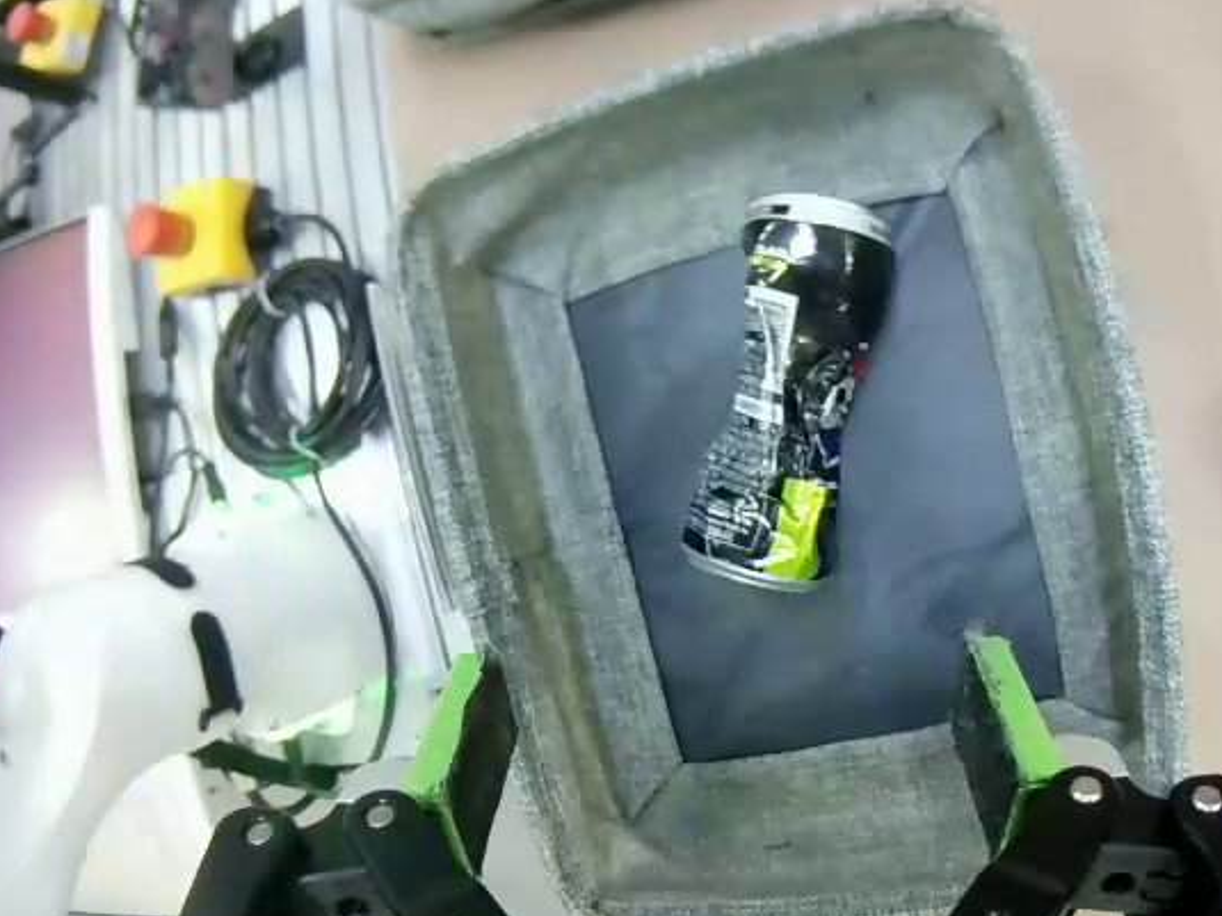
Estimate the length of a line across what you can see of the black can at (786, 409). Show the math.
Real size: about 12.7 cm
Edges: (752, 581), (830, 198)
Apparent size = sqrt((830 - 752)^2 + (581 - 198)^2) = 391 px
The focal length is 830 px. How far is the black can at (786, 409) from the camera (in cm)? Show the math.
Distance = focal length * real size / apparent size = 830 * 12.7 / 391 = 27.0 cm
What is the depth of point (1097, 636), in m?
0.28
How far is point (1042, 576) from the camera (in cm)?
29.1
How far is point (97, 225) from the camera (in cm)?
53.2
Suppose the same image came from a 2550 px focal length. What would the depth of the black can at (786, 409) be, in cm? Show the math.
Distance = focal length * real size / apparent size = 2550 * 12.7 / 391 = 82.8 cm
